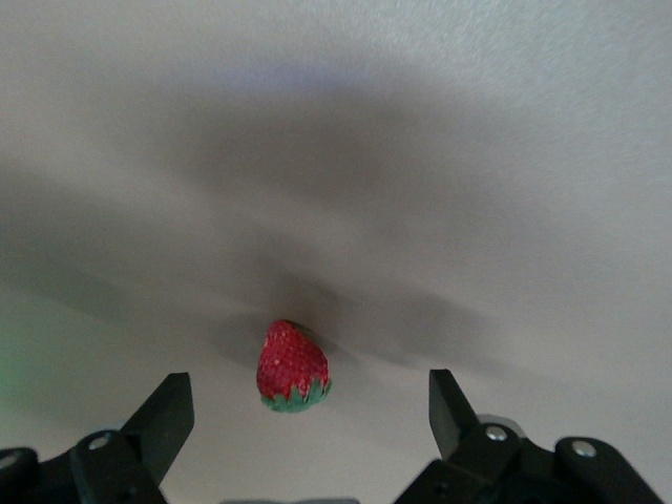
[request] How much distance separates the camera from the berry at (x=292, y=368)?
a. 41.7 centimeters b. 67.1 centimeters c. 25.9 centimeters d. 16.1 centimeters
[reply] d. 16.1 centimeters
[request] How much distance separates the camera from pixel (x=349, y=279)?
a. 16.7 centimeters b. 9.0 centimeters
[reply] a. 16.7 centimeters
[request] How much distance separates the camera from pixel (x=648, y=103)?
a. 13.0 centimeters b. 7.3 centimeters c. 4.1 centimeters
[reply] a. 13.0 centimeters
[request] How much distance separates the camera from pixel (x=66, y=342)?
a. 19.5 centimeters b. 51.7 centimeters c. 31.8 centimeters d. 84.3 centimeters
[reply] a. 19.5 centimeters
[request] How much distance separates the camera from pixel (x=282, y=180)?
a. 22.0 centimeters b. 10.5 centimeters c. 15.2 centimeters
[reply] c. 15.2 centimeters
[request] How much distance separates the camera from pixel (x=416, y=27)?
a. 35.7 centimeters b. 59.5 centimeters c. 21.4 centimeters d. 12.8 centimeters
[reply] d. 12.8 centimeters
